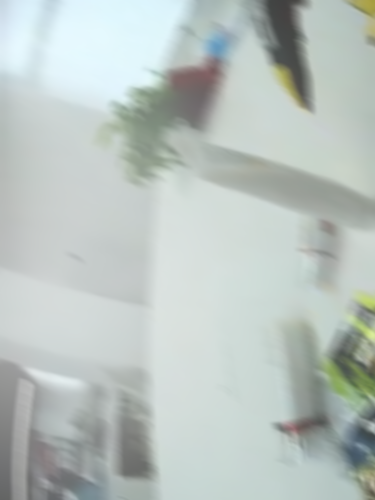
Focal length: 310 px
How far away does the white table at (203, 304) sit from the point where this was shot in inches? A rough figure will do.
roughly 26 in
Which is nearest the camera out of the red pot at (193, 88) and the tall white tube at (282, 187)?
the tall white tube
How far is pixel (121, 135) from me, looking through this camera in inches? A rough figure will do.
roughly 101 in
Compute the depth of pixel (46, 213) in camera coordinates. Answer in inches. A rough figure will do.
roughly 122 in
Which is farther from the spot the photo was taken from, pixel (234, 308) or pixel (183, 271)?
pixel (183, 271)
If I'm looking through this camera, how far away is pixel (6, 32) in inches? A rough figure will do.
roughly 71 in
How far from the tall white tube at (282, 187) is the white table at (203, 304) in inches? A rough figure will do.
roughly 19 in
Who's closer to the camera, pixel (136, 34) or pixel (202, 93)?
pixel (202, 93)
